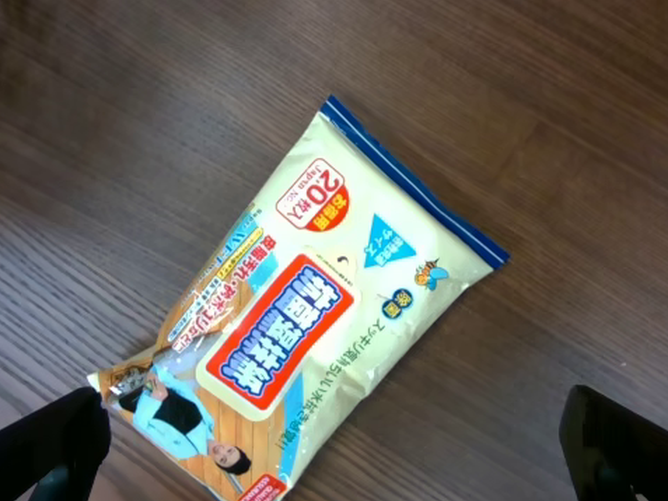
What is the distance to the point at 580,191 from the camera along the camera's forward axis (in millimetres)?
274

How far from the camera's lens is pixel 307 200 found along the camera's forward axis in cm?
25.4

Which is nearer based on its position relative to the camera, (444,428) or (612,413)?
(612,413)

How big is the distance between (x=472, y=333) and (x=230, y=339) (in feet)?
0.489

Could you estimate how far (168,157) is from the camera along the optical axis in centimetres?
27.9

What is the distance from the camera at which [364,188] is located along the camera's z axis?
25.4cm

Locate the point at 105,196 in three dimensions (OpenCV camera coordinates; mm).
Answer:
(-143, -34, 283)

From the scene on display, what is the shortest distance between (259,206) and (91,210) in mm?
114

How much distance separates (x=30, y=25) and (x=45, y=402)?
0.239 metres

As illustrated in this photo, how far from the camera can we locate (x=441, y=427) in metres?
0.294

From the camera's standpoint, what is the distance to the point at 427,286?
0.846 ft

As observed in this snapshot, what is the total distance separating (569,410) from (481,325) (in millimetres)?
199

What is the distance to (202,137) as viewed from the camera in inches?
10.91

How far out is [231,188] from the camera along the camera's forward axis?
11.03 inches

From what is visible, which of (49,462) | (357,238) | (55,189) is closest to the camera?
(49,462)

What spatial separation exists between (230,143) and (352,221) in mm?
91

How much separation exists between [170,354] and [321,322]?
84 mm

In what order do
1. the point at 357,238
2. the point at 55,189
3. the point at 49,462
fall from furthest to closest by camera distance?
1. the point at 55,189
2. the point at 357,238
3. the point at 49,462

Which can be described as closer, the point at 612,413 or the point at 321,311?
the point at 612,413

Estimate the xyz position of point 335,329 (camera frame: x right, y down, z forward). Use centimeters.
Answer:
(0.1, 4.5, 25.6)

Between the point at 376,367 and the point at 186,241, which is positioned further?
the point at 186,241

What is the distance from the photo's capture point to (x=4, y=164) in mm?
282

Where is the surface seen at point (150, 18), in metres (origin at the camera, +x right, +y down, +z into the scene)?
(-0.110, -0.138, 0.270)
